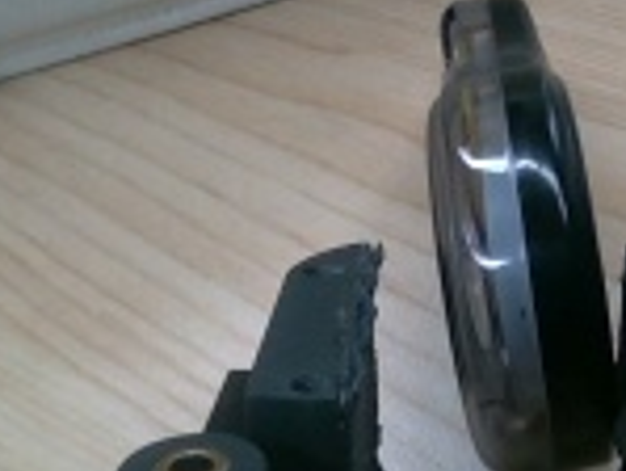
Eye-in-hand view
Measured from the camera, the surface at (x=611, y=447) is 3.5 in away.
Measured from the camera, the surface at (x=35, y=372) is 6.1 in away.
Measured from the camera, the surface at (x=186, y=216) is 6.7 in away.
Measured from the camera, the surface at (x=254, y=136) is 7.1 in away.
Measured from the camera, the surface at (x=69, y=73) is 8.2 in away.
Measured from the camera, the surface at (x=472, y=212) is 3.4 in away.
